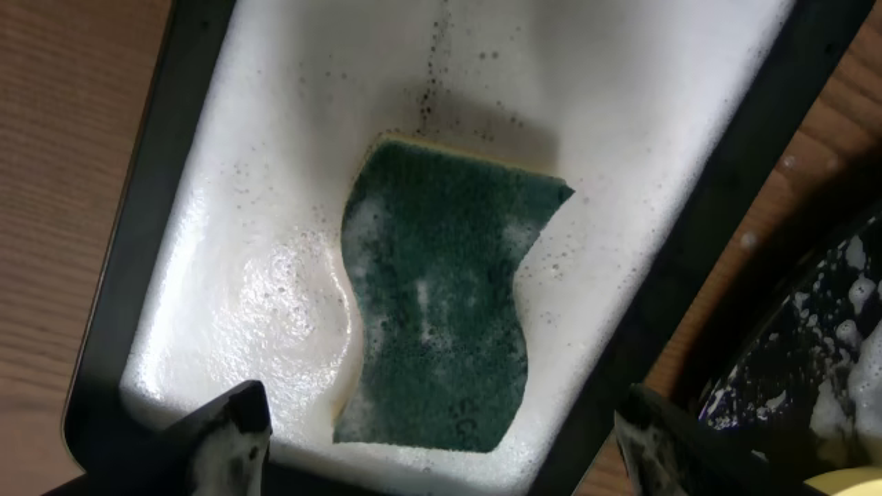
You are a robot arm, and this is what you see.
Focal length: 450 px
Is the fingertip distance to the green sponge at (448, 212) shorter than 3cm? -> no
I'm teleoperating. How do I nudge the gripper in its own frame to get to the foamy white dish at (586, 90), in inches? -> right by 2.1in / up by 2.0in / forward by 4.2in
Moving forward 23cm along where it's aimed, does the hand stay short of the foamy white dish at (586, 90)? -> no
